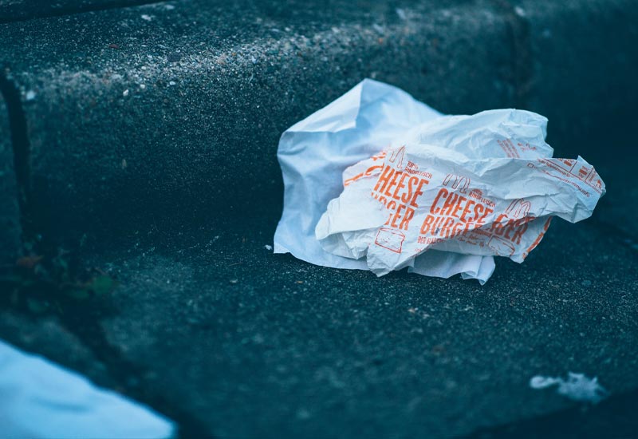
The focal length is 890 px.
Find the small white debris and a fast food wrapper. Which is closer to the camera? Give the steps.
Small white debris: at (573, 387), depth ~ 49.3 cm
Fast food wrapper: at (423, 185), depth ~ 56.2 cm
Depths: 49.3 < 56.2
Closer: small white debris
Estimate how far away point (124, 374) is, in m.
0.48
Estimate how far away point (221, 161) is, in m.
0.60
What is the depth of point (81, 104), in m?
0.54
